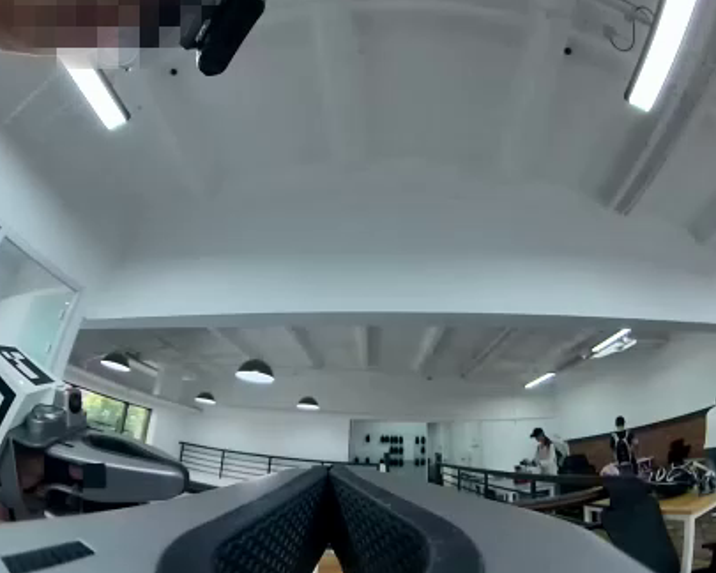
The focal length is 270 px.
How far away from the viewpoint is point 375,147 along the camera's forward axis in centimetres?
245.7

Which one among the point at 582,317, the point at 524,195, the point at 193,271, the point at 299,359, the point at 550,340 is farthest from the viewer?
the point at 299,359

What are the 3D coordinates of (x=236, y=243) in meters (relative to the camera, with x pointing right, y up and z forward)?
(-1.046, 0.397, 2.195)

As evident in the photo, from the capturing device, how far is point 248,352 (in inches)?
227.26

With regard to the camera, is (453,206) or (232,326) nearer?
(232,326)

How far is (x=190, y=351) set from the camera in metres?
5.443

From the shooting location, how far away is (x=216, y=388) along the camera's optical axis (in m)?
6.556

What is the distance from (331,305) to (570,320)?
5.940 ft

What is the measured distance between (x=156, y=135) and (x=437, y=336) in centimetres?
526.5

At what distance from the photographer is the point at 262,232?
2.235m

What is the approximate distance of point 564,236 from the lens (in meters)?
2.143

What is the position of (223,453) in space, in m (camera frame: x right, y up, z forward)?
(-3.574, -4.363, 5.704)

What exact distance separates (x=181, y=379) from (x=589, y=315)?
21.897 feet

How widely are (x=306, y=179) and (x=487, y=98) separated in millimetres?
1775

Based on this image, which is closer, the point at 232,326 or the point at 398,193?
the point at 232,326

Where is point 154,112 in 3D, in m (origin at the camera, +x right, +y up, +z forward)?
(-1.786, 1.663, 1.885)

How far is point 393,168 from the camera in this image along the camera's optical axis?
101.70 inches

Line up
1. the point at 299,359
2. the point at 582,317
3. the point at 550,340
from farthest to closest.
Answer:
1. the point at 299,359
2. the point at 550,340
3. the point at 582,317

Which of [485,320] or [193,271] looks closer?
[485,320]

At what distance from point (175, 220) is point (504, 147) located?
331.1 cm

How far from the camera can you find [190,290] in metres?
1.956

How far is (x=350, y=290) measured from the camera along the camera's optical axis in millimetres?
1878

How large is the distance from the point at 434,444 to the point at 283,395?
4.398m
